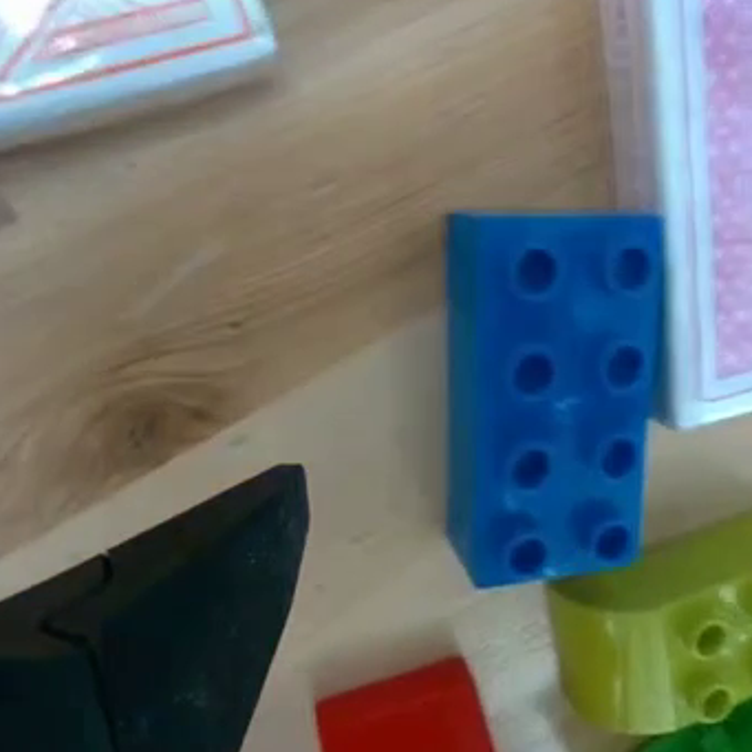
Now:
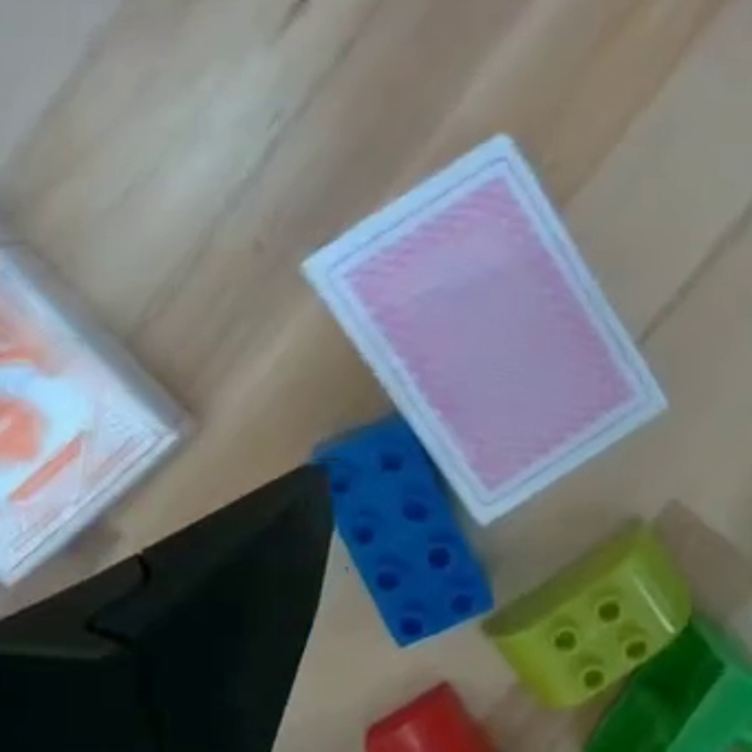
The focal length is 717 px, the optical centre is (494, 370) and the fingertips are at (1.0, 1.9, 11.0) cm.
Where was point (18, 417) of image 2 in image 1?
out of view
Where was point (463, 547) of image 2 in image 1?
[643, 455]
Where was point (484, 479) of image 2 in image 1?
[719, 360]
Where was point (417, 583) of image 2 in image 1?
[569, 488]
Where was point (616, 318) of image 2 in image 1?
out of view
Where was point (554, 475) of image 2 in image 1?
out of view
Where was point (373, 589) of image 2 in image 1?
[496, 478]
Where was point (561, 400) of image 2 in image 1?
out of view
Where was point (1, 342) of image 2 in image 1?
out of view
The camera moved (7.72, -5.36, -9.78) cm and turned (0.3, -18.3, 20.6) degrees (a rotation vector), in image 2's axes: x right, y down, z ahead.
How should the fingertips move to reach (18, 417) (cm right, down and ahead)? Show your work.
In image 1: out of view, so can't triangulate
Depth by eye ≈ 19.4 cm
Right of the camera = (x − centre x) × depth / focal length = (18 − 494) × 19.4 / 717 = -12.9 cm
Down from the camera = (y − centre y) × depth / focal length = (417 − 370) × 19.4 / 717 = 1.3 cm
From the fingertips = (right, down, depth) − fingertips = (-12.9, 1.3, 19.4) − (1.0, 1.9, 11.0) = (-13.9, -0.6, 8.4) cm
Between the fingers? no
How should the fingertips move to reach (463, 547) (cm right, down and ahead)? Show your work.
In image 1: (643, 455)
Lens distortion: small
Without the rotation = (643, 455) rotated by (-0.3, 18.3, -20.6) degrees = (929, 360)
Disparity in x = 929 − 463 = 466 px
Pixels from centre = 929 − 494 = 435 px
Depth = (focal length × move right − pixels from centre × move ahead) / disparity = (717 × 7.72 − 435 × (-9.78)) / 466 = (5535.24 − (-4254.3)) / 466 = 9789.54 / 466 = 21.0 cm
Right of the camera = (x − centre x) × depth / focal length = (463 − 494) × 21.0 / 717 = -0.9 cm
Down from the camera = (y − centre y) × depth / focal length = (547 − 370) × 21.0 / 717 = 5.2 cm
From the fingertips = (right, down, depth) − fingertips = (-0.9, 5.2, 21.0) − (1.0, 1.9, 11.0) = (-1.9, 3.3, 10.0) cm
Between the fingers? no
